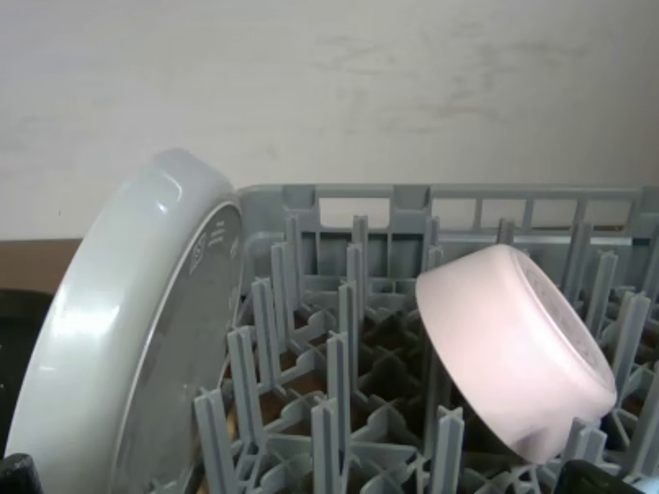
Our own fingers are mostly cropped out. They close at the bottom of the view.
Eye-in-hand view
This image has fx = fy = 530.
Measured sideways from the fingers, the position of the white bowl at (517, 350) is 10.4 centimetres right.
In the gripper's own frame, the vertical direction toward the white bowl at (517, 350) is down.
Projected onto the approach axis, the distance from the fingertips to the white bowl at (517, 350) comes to 13.9 centimetres.
